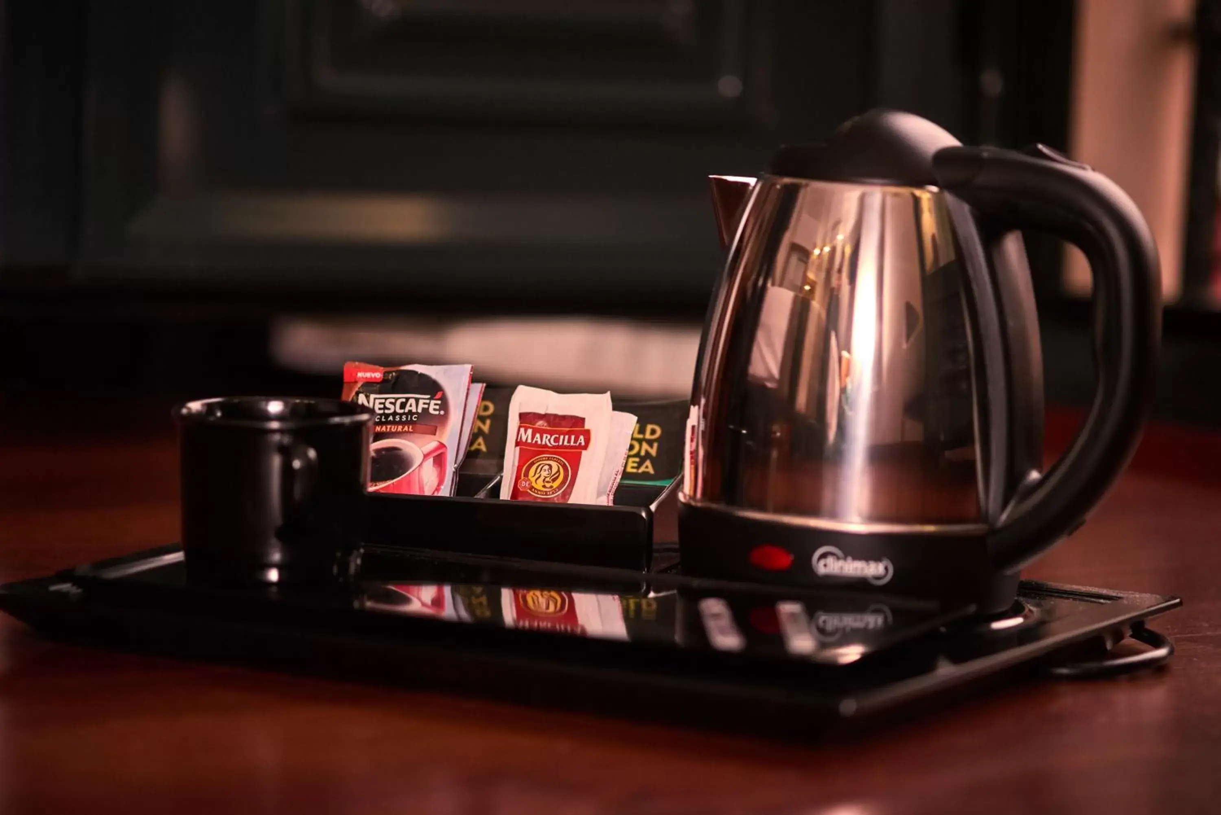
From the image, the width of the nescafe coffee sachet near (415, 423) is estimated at 6 centimetres.
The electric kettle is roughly 20 centimetres across.
